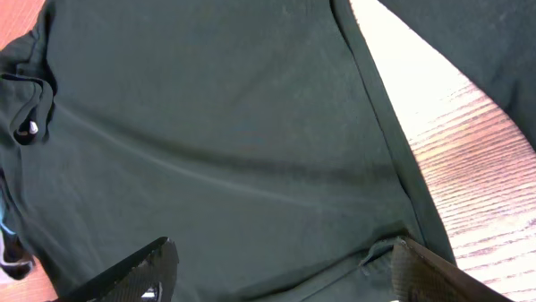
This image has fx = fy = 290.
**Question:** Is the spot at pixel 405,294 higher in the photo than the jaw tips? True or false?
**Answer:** False.

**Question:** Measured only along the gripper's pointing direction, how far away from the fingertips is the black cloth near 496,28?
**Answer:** Roughly 110 millimeters.

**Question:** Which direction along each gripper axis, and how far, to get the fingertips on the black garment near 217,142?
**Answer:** Left: 65 millimeters; down: 41 millimeters; forward: 185 millimeters.

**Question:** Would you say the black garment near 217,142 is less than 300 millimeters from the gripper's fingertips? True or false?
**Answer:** True.

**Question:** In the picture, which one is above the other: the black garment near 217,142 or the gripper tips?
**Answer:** The black garment near 217,142.

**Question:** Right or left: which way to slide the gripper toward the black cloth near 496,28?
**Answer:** Right.

